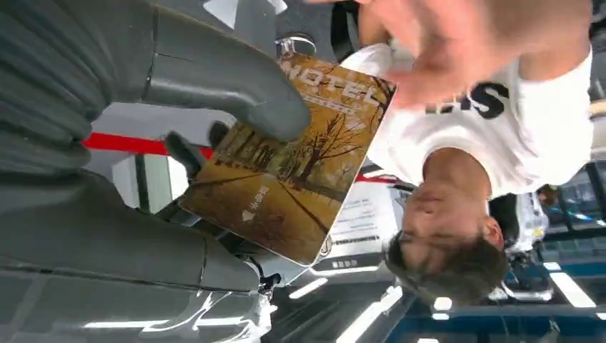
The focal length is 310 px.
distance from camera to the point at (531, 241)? I'd estimate 149.2 centimetres.
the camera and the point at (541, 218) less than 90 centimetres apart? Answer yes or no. No.
